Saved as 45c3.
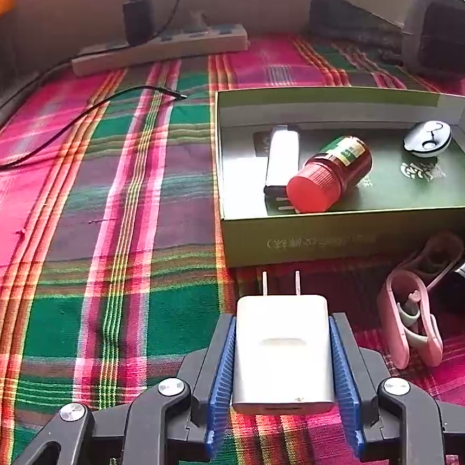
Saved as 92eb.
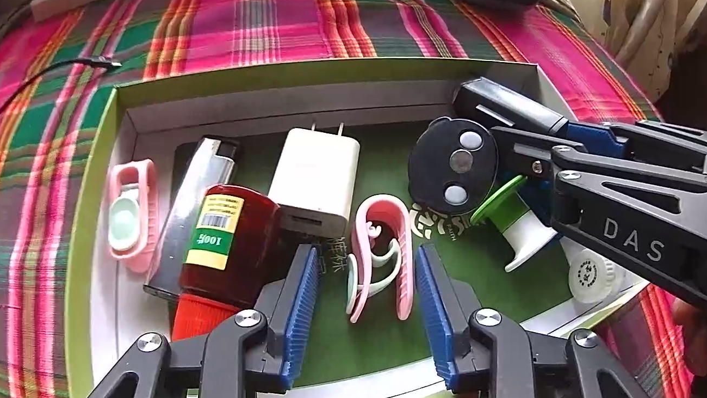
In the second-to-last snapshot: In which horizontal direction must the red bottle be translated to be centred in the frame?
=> left
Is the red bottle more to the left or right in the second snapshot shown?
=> left
